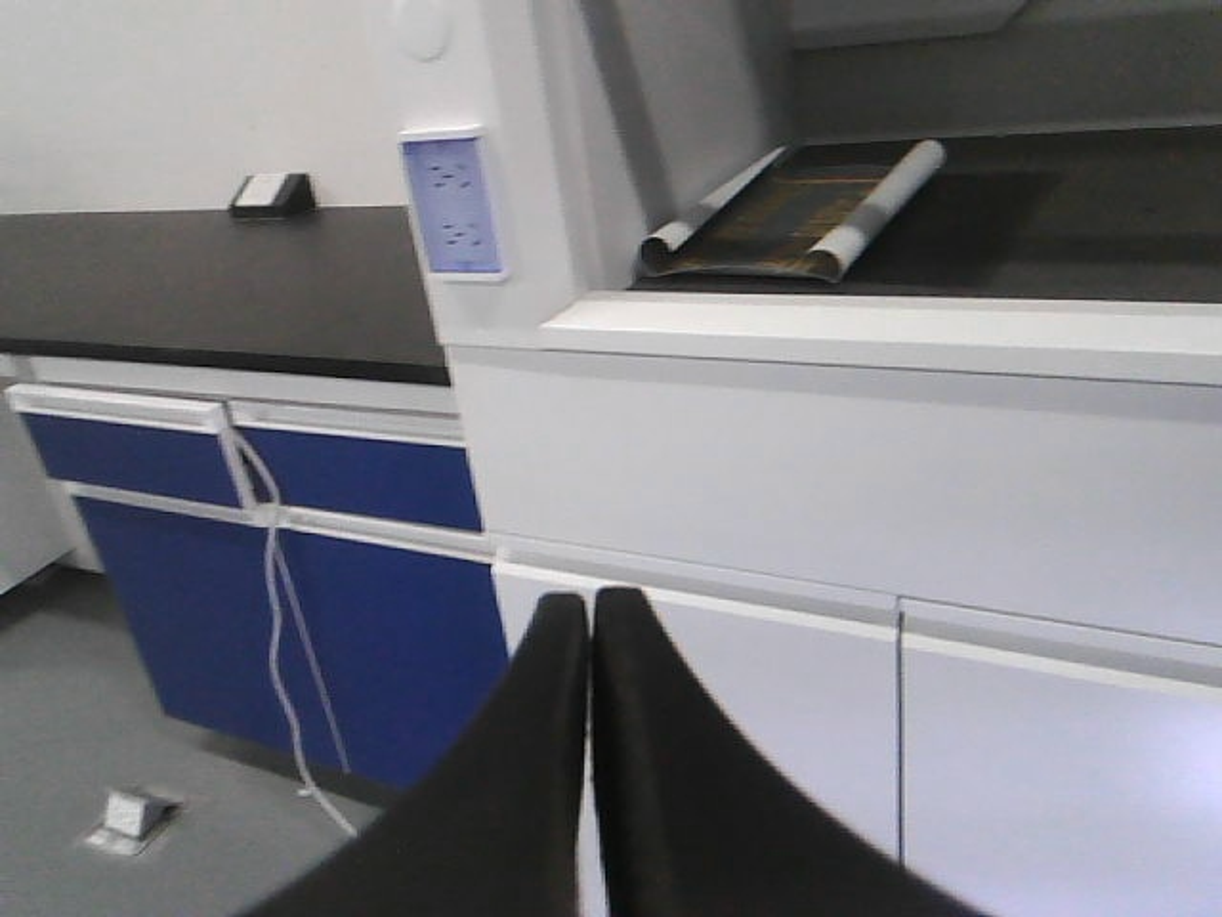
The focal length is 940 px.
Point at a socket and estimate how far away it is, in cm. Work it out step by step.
Location: (443, 163)
Edges: (438, 133), (465, 278)
Apparent size = √((465 − 438)² + (278 − 133)²) = 147 px
Real size ≈ 10.9 cm
Depth = focal length × real size ÷ apparent size = 940 × 10.9 ÷ 147 = 69.7 cm
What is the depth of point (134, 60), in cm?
186.3
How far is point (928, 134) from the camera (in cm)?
128.3
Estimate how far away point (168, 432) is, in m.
1.189
